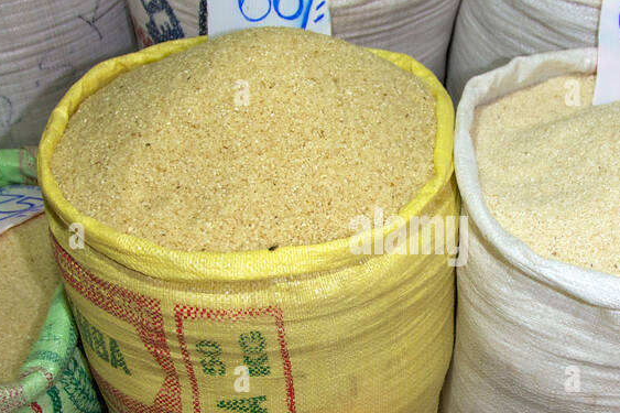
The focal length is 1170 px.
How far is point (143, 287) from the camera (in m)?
1.03
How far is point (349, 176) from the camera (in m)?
1.09
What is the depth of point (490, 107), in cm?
132.5
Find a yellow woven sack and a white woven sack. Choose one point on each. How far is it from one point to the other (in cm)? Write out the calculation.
Yellow woven sack: at (258, 328), depth: about 104.1 cm
White woven sack: at (610, 335), depth: about 107.1 cm
Gap in the image plane: about 31.9 cm
Depth gap = 107.1 - 104.1 = 3.0 cm
Straight-line distance = sqrt(gap in the image plane^2 + depth gap^2) = sqrt(31.9^2 + 3.0^2) = 32.0 cm
